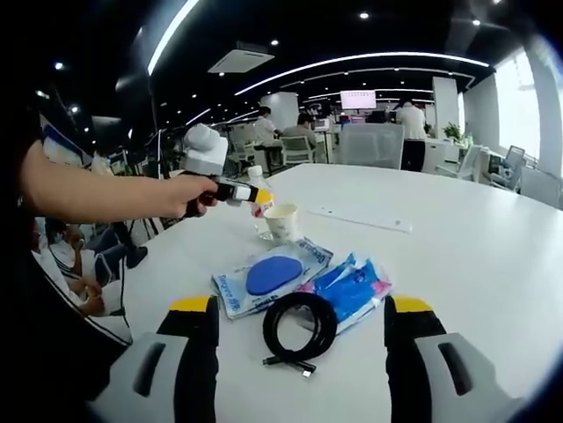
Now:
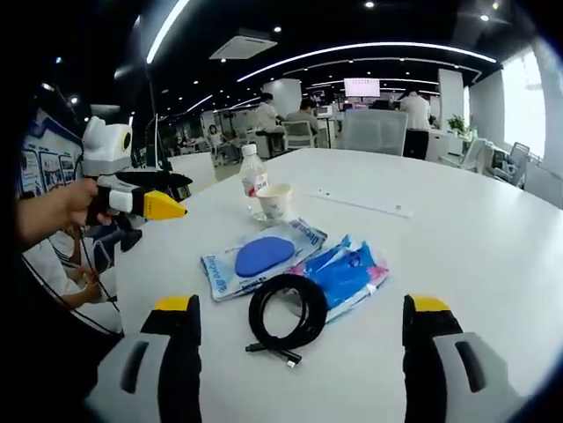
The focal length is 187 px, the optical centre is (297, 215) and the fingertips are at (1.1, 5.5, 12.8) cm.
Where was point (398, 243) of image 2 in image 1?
[398, 258]
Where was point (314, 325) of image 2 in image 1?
[326, 338]
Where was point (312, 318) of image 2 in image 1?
[324, 331]
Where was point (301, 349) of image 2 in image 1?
[314, 360]
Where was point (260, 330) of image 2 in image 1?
[275, 344]
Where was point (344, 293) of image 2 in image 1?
[351, 307]
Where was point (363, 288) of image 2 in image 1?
[368, 302]
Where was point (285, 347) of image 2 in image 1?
[300, 359]
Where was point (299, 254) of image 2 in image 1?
[307, 272]
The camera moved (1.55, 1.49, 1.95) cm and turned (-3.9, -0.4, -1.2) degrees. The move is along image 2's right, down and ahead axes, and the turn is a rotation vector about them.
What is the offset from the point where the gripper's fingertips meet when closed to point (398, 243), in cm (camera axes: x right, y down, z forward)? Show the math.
Same point in image 1: (398, 258)
Lens distortion: too large to triangulate
Depth by eye ≈ 32.3 cm
Right of the camera ≈ 19.5 cm
Down from the camera ≈ 5.5 cm
Offset = (right, down, depth) − fingertips = (19.5, 5.5, 32.3) − (1.1, 5.5, 12.8) = (18.4, 0.0, 19.5) cm
Between the fingers? no
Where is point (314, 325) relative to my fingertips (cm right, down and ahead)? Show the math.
Same point in image 1: (326, 338)
Lens distortion: too large to triangulate
Depth by eye ≈ 20.1 cm
Right of the camera ≈ 2.1 cm
Down from the camera ≈ 13.5 cm
Offset = (right, down, depth) − fingertips = (2.1, 13.5, 20.1) − (1.1, 5.5, 12.8) = (1.0, 8.0, 7.3) cm
Between the fingers? no
